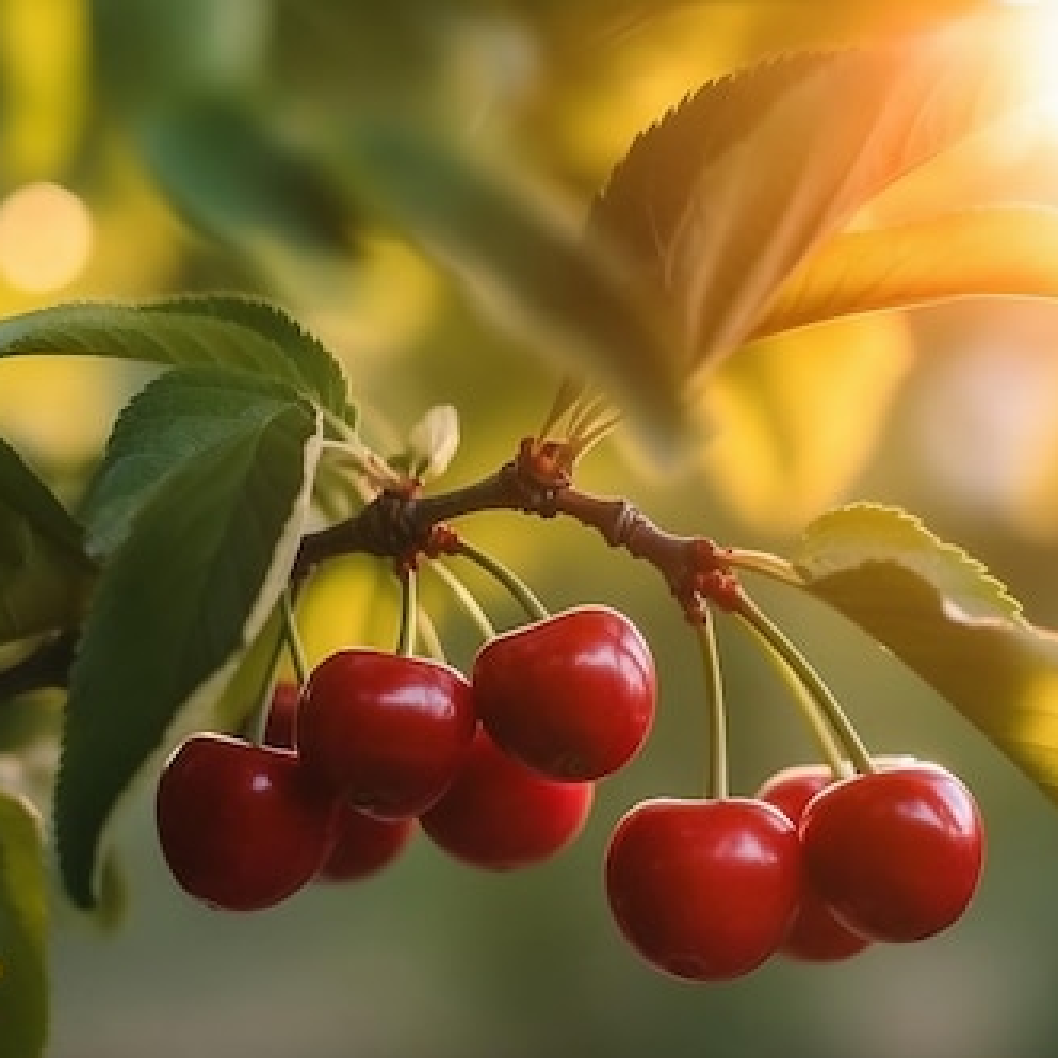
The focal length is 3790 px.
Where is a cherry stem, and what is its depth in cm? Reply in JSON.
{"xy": [714, 704], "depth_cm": 44.8}
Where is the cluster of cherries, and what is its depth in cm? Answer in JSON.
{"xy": [541, 797], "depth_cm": 45.7}
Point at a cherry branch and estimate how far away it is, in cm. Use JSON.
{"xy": [525, 497], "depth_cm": 42.7}
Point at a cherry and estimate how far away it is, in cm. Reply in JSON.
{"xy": [704, 883], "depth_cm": 43.3}
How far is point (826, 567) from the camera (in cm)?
42.5
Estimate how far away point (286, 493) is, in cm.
40.1
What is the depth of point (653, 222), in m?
0.424
